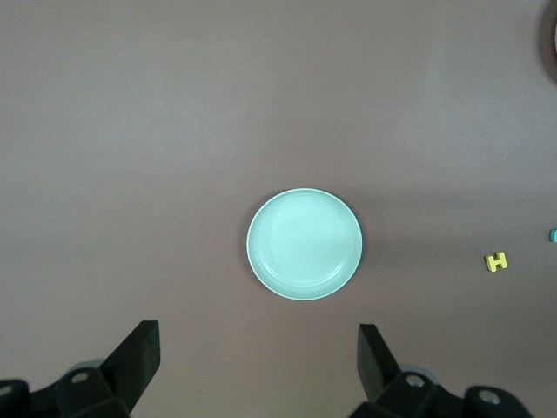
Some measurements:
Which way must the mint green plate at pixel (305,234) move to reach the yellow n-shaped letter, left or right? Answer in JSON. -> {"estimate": "right"}
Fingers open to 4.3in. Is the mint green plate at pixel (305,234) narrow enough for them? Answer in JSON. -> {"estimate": false}
